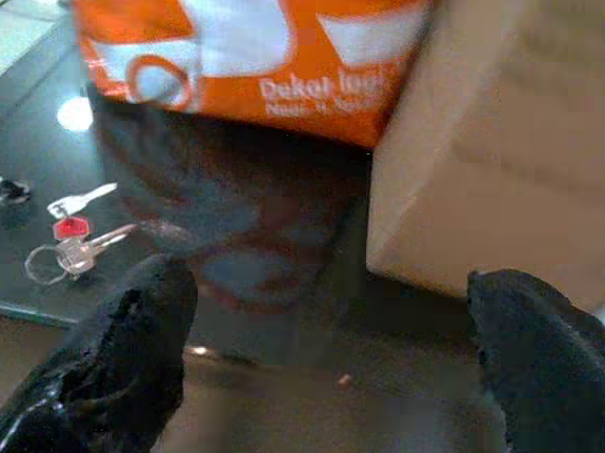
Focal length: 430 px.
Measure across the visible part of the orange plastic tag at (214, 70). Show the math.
Actual size ≈ 25.5 cm
Endpoints: (91, 70), (403, 70)
Apparent size = 403 − 91 = 312 px
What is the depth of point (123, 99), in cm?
36.9
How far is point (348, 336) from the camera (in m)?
0.28
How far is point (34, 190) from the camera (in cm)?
30.4
